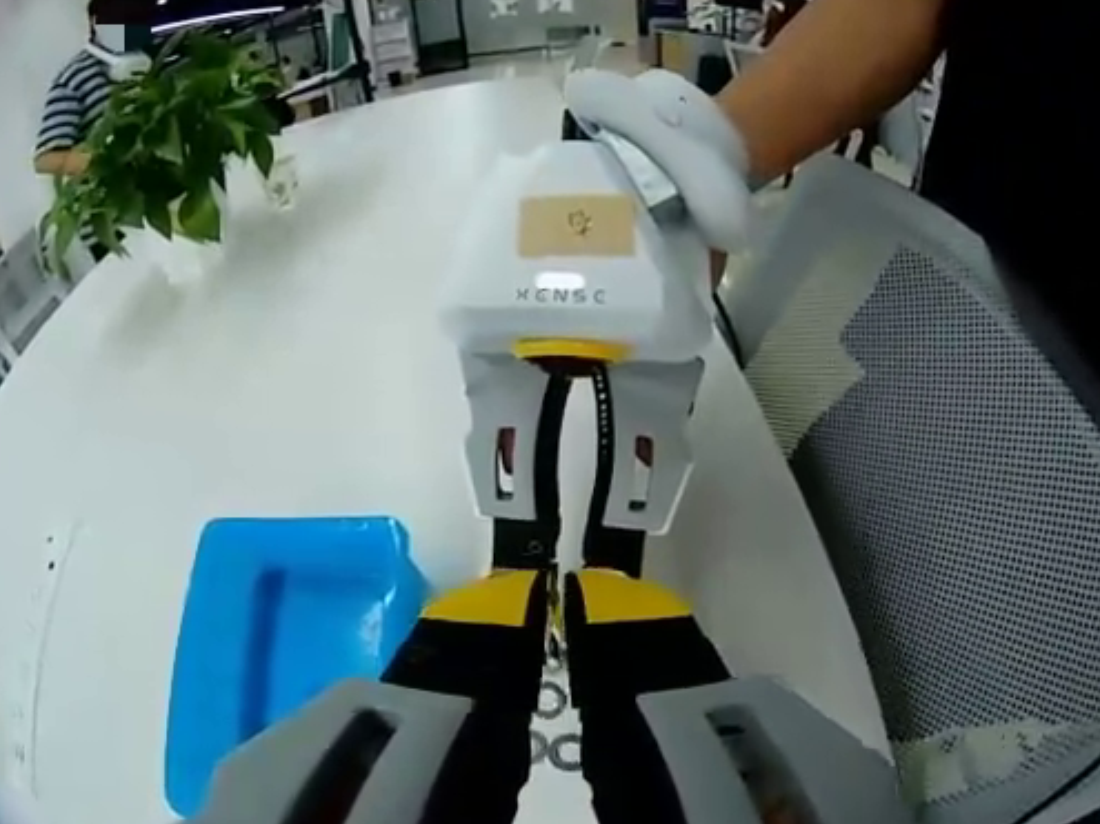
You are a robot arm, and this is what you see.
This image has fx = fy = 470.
If the left half of the photo were blacked out, could you still see the potted plant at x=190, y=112?
A. yes
B. no
=> B. no
To shove the blue container at x=303, y=603 toward the middle of the image, which side of it do you press on, left or right?
A. left
B. right
=> A. left
